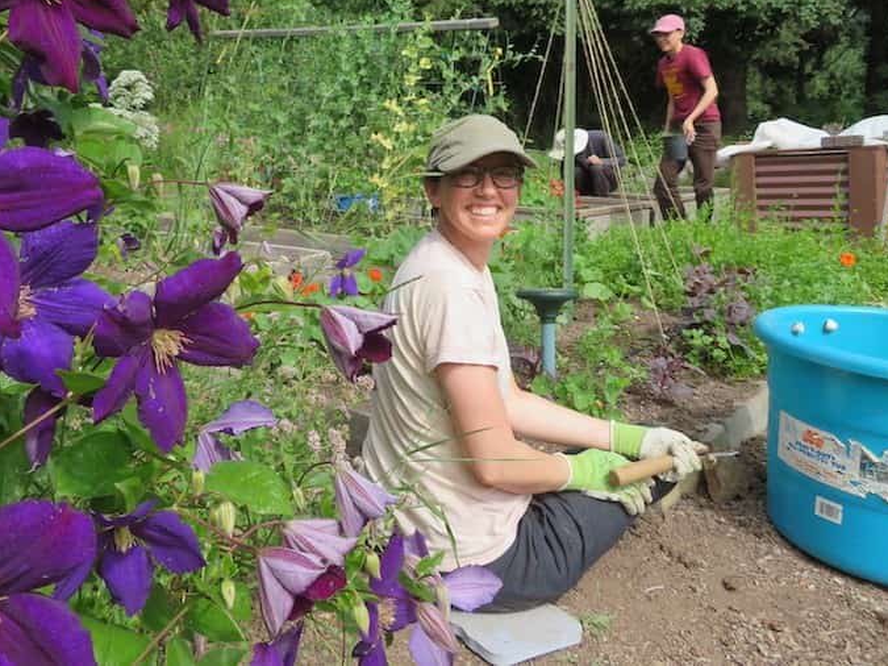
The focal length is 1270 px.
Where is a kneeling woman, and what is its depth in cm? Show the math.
Pixel: (482, 403)
Edge pixels: (434, 138), (541, 600)
Size in the image = √((541 - 434)² + (600 - 138)²) = 474 px
Physical size ≈ 80.9 cm
Depth = focal length × physical size / size in the image = 1270 × 80.9 / 474 = 216.8 cm
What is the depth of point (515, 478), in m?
2.14
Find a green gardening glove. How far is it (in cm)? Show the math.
Pixel: (599, 479)
Edge pixels: (561, 454), (647, 503)
Size in the image = √((647 - 561)² + (503 - 454)²) = 99 px
Physical size ≈ 18.0 cm
Depth = focal length × physical size / size in the image = 1270 × 18.0 / 99 = 230.9 cm
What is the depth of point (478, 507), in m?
2.18
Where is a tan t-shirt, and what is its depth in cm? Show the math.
Pixel: (422, 407)
Edge pixels: (430, 233), (449, 567)
Size in the image = √((449 - 430)² + (567 - 233)²) = 335 px
Physical size ≈ 56.3 cm
Depth = focal length × physical size / size in the image = 1270 × 56.3 / 335 = 213.4 cm
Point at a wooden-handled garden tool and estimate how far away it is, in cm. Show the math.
Pixel: (655, 467)
Edge pixels: (609, 477), (737, 452)
Size in the image = √((737 - 609)² + (477 - 452)²) = 130 px
Physical size ≈ 23.2 cm
Depth = focal length × physical size / size in the image = 1270 × 23.2 / 130 = 226.6 cm
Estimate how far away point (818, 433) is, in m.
2.28
